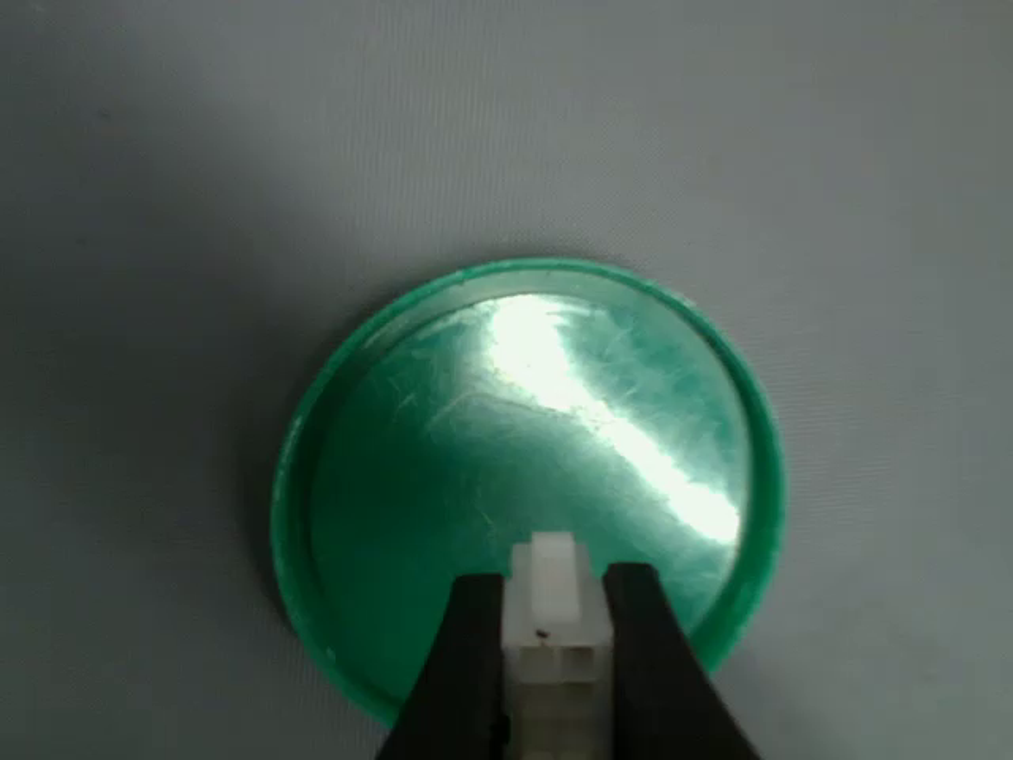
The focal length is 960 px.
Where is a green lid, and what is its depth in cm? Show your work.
Pixel: (474, 459)
Edges: (271, 521), (777, 436)
Apparent size = sqrt((777 - 271)^2 + (521 - 436)^2) = 513 px
Actual size: about 8.5 cm
Distance = focal length * actual size / apparent size = 960 * 8.5 / 513 = 15.9 cm
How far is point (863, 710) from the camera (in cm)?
18.6
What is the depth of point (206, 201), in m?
0.149
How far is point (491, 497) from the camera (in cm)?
16.2
